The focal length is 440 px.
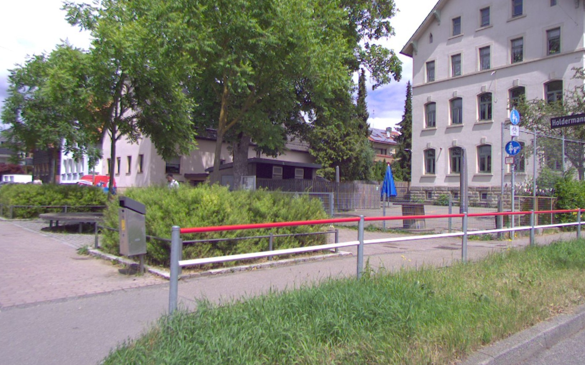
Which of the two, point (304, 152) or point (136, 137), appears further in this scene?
point (304, 152)

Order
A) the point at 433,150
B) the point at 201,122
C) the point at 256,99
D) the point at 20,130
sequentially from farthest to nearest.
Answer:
the point at 433,150, the point at 201,122, the point at 20,130, the point at 256,99

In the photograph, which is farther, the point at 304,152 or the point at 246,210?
the point at 304,152

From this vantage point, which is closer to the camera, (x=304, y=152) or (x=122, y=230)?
(x=122, y=230)

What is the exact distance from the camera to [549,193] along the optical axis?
1513cm

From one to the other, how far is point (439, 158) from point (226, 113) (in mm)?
29496

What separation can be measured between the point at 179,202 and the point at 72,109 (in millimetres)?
8055

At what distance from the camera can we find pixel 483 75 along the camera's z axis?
3280cm

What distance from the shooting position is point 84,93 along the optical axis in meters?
11.0

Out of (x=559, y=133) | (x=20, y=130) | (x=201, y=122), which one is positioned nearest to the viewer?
(x=20, y=130)

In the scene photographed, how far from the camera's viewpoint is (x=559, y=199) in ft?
49.4

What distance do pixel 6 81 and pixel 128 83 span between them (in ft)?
20.3

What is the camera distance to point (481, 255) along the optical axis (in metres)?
9.15

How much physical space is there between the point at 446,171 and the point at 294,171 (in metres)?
13.6

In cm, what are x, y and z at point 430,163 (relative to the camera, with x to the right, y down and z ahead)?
(1170, -158, 3723)

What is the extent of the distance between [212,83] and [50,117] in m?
10.2

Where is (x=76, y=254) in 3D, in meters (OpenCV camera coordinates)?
(-4.26, 1.36, 8.64)

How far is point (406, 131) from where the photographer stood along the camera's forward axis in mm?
49239

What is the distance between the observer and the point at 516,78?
30.8m

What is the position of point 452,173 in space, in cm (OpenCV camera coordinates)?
(1252, -70, 3460)

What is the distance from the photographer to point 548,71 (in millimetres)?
29162

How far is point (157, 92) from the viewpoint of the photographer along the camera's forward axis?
1323 cm

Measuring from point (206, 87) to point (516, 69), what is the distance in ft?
94.1
